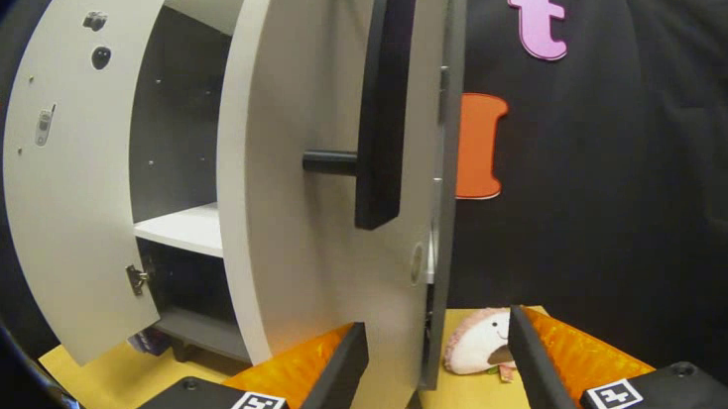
measured depth of the spot at x=326, y=350 - 13 centimeters
measured depth of the spot at x=601, y=380 - 7 centimeters
measured depth of the spot at x=252, y=85 - 11 centimeters
measured depth of the spot at x=456, y=98 - 32 centimeters
measured depth of the spot at x=501, y=325 - 57 centimeters
